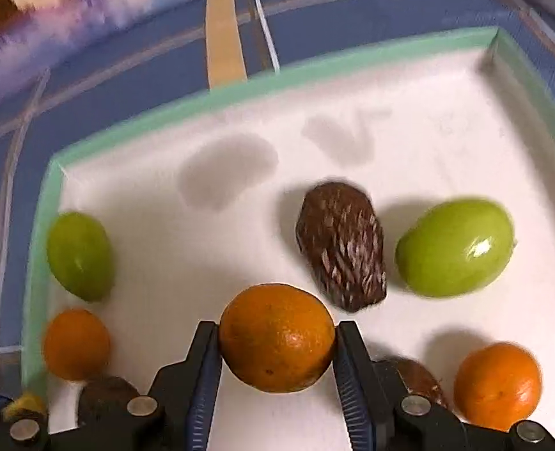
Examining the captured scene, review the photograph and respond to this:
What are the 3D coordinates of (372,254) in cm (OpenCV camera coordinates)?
(3.8, 1.2, 15.5)

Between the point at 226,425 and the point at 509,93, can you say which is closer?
the point at 226,425

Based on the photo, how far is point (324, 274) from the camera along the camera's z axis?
161 mm

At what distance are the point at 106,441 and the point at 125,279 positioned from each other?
15.3cm

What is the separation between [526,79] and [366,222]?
0.125 m

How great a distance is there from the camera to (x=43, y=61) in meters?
0.342

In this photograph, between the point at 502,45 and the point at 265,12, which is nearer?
the point at 502,45

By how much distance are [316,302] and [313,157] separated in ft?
0.367

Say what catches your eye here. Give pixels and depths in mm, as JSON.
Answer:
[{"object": "brown date", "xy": [343, 253], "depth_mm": 154}, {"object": "larger green fruit", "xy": [454, 247], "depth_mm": 135}]

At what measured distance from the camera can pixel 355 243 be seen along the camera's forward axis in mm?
154

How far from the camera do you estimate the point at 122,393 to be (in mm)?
158

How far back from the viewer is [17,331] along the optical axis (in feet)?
0.721

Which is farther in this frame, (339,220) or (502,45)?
(502,45)

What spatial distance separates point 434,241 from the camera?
0.140m

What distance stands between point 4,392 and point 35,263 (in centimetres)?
10.1

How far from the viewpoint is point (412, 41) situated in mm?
190

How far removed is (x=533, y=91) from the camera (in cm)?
16.6

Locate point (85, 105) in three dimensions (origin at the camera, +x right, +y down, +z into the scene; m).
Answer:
(-0.160, -0.101, 0.290)
